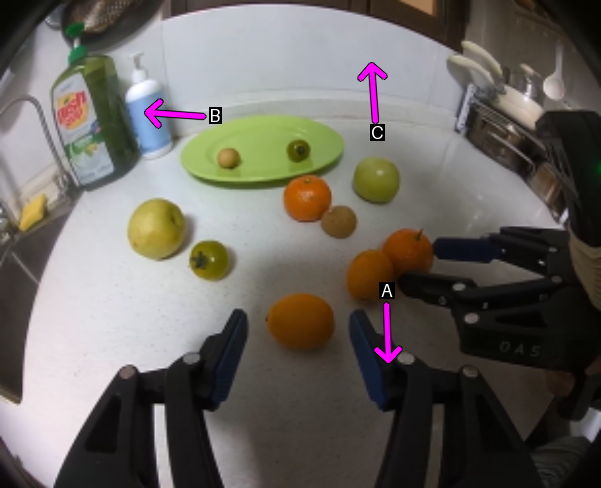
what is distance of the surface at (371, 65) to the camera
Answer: The surface at (371, 65) is at a depth of 34.2 cm.
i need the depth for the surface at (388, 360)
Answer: The depth of the surface at (388, 360) is 7.3 cm.
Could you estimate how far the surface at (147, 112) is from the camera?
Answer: The surface at (147, 112) sits 23.7 cm from the camera.
